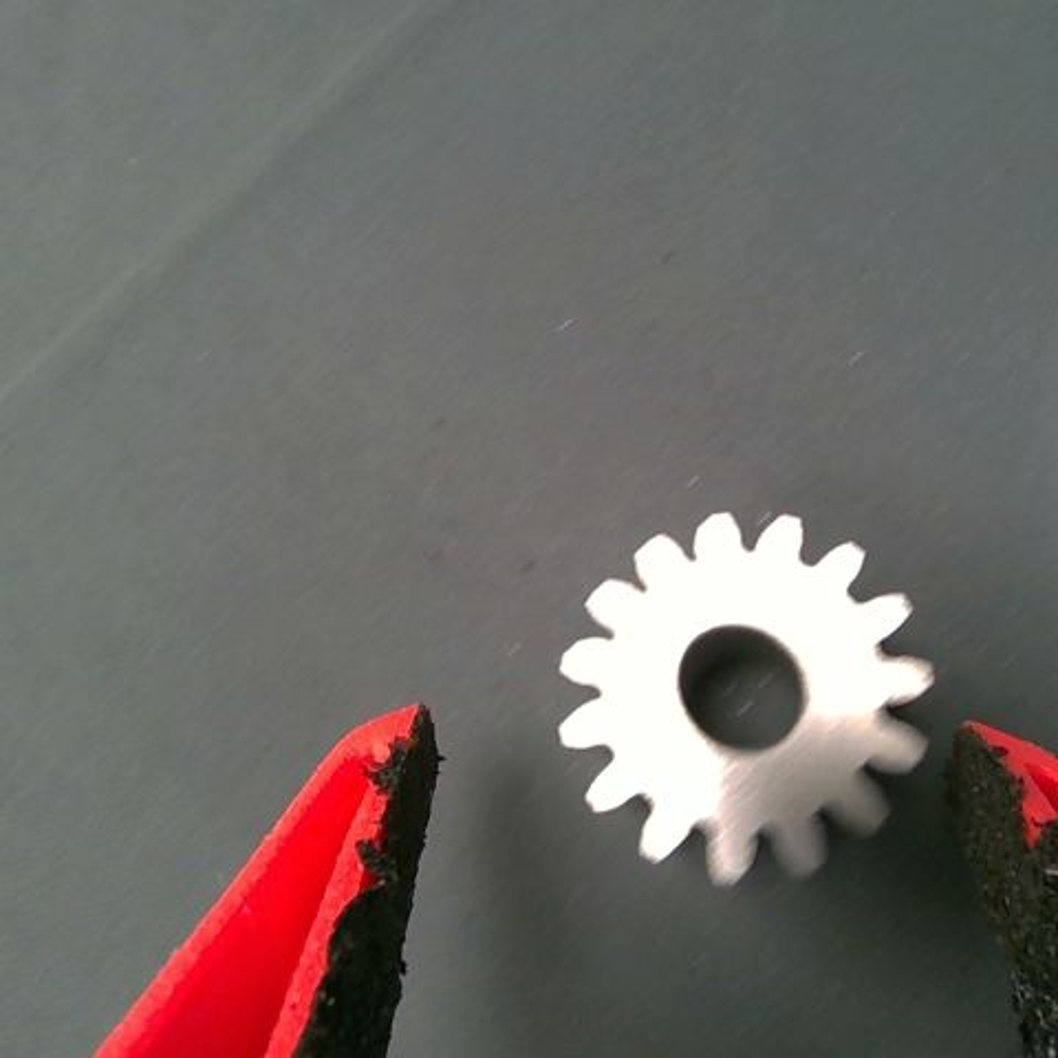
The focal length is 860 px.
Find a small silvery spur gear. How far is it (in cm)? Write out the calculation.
Position in the image: (715, 787)
Edge pixels: (641, 586), (866, 832)
Apparent size = sqrt((866 - 641)**2 + (832 - 586)**2) = 333 px
Real size ~ 3.7 cm
Distance = focal length * real size / apparent size = 860 * 3.7 / 333 = 9.6 cm
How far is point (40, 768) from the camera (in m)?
0.134
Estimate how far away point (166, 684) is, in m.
0.135
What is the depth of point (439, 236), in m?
0.154
